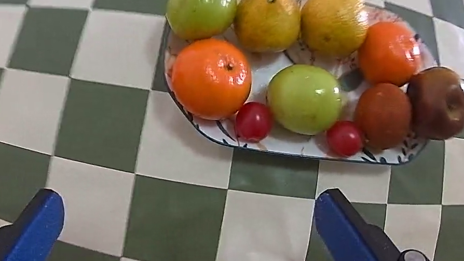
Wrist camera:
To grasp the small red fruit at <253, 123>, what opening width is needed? The small red fruit at <253, 123> is roughly 3 centimetres across.
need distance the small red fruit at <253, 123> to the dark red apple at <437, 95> The actual distance between the small red fruit at <253, 123> and the dark red apple at <437, 95> is close to 16 centimetres.
